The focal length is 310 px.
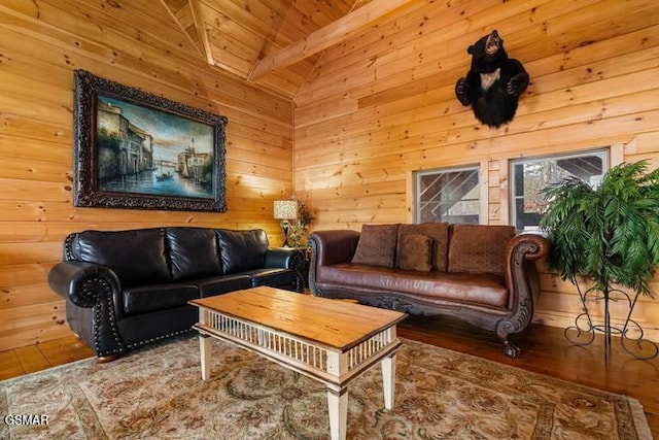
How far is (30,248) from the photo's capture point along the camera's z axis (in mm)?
2451

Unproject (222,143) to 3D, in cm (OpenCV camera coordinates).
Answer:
(-133, -95, 381)

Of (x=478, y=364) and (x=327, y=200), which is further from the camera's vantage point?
(x=327, y=200)

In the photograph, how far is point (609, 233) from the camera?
2062 mm

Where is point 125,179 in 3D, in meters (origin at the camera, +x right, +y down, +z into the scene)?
(-1.99, -0.39, 2.98)

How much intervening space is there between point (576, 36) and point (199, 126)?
3825 millimetres

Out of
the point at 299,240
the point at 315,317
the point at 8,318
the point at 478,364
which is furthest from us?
the point at 299,240

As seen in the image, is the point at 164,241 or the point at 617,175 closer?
the point at 617,175

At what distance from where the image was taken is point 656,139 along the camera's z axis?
236 cm

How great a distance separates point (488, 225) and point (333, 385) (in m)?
2.42

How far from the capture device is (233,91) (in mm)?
3961

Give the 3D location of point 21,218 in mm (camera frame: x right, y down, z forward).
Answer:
(-2430, -8, 2410)

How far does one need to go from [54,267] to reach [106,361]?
88 centimetres

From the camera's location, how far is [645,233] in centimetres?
193

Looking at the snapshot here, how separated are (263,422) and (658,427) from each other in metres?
1.75

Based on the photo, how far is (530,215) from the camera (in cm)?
293

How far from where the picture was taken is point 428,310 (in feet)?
7.94

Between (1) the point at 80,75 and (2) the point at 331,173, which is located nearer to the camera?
(1) the point at 80,75

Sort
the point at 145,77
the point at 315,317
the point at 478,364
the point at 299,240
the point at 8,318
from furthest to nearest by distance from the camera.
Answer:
the point at 299,240 → the point at 145,77 → the point at 8,318 → the point at 478,364 → the point at 315,317

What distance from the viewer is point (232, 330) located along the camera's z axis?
1696 mm

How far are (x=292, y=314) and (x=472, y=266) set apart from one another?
5.90 ft

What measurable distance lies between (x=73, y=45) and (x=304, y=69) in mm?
2716

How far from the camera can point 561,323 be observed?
8.86 ft
